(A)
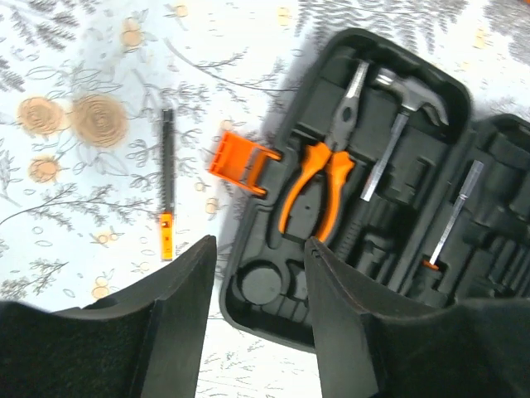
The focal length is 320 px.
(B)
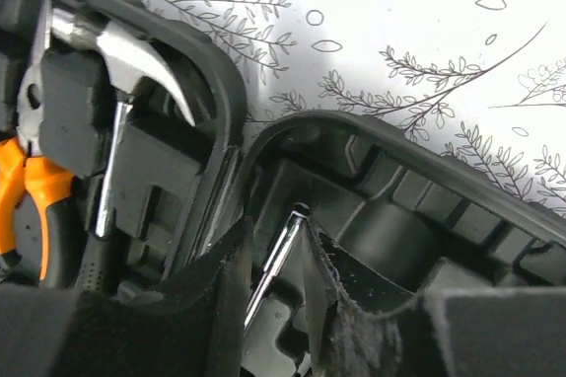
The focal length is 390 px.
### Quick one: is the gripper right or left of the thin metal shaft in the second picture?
right

